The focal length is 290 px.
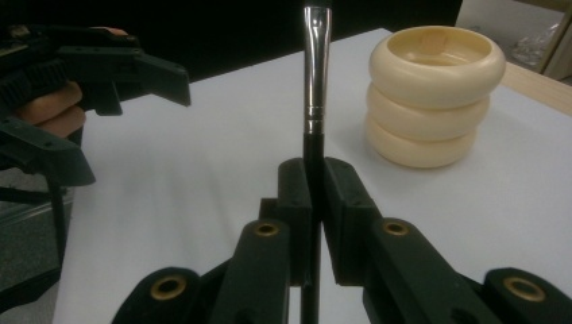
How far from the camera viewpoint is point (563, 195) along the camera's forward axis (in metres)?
0.24

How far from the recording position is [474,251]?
213 millimetres

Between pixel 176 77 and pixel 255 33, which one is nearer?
pixel 176 77

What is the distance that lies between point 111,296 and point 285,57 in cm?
39.9

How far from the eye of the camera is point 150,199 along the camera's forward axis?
286mm

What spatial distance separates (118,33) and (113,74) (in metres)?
0.04

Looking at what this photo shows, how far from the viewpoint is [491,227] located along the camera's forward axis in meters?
0.23

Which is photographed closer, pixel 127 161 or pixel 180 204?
pixel 180 204

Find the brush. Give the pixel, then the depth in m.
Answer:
(315,66), 0.081 m

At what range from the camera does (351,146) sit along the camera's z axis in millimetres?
309

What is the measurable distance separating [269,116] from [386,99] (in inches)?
6.10

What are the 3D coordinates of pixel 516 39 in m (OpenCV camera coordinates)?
(1.493, -0.790, 1.885)

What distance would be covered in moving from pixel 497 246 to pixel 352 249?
0.656 ft

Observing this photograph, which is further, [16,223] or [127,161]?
[16,223]

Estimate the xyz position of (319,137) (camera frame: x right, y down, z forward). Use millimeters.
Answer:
(10, -7, 86)

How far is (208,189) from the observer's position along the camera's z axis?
0.29 meters

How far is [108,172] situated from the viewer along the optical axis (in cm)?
32.2

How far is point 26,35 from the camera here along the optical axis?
181mm
